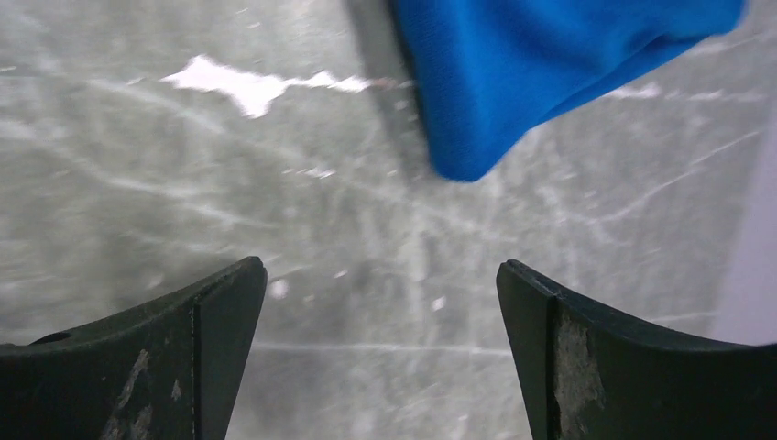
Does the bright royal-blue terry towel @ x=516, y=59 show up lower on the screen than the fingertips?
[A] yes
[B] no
B
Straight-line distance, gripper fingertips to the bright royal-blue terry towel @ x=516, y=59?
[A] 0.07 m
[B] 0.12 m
B
